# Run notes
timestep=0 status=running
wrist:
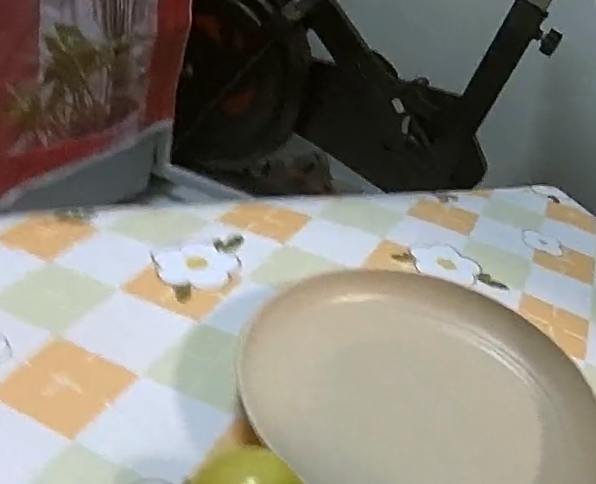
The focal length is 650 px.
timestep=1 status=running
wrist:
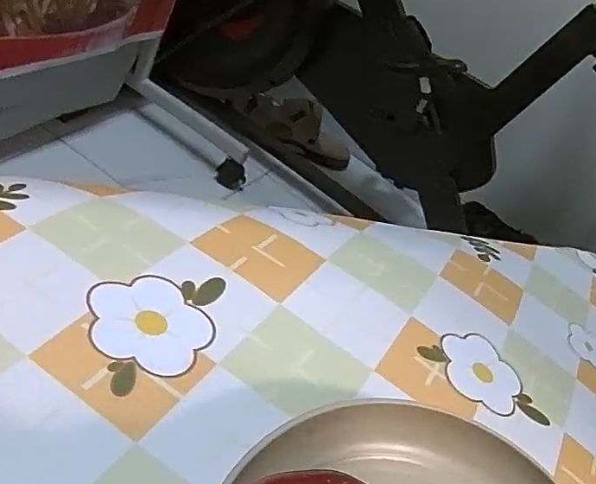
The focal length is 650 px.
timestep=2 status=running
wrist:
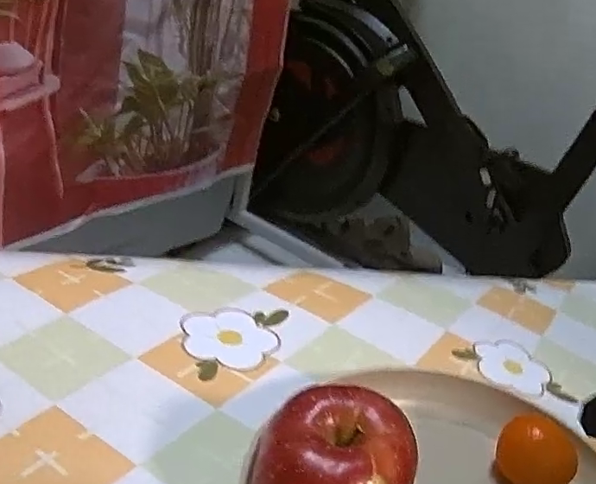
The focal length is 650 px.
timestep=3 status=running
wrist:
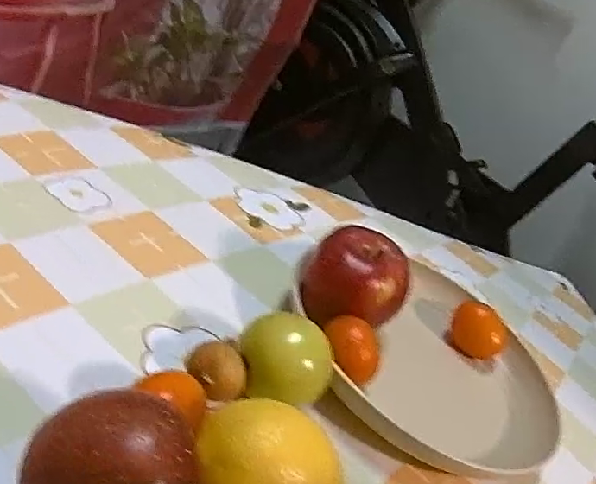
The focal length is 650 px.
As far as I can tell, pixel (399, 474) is 12.2 inches from the camera.
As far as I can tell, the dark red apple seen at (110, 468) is 6.5 inches from the camera.
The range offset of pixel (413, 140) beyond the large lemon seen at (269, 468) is 45.5 inches.
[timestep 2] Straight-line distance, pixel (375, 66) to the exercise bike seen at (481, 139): 11.0 inches.
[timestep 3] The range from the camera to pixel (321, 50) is 55.9 inches.
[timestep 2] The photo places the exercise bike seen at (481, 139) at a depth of 40.5 inches.
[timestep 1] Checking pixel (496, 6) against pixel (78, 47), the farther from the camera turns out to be pixel (496, 6).
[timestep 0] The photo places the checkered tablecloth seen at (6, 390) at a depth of 11.3 inches.
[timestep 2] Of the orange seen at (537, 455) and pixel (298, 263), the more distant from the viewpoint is pixel (298, 263).
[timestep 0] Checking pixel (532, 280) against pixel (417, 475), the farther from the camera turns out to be pixel (532, 280).
